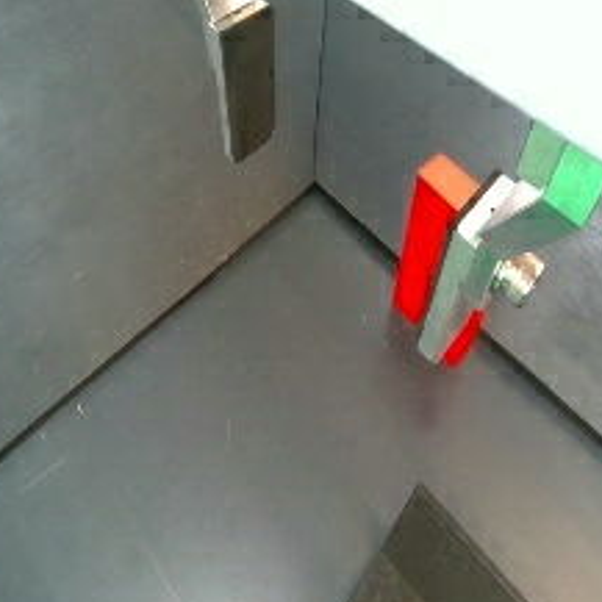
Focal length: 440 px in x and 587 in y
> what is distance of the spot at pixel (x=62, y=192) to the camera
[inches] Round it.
12 inches or so.
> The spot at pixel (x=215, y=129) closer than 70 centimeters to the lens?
Yes
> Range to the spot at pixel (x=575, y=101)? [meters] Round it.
I'd estimate 0.07 meters.
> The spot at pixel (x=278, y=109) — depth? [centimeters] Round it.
Roughly 39 centimeters.
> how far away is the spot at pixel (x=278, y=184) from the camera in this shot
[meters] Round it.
It's about 0.39 meters away.
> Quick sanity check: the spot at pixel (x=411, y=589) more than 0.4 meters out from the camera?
No
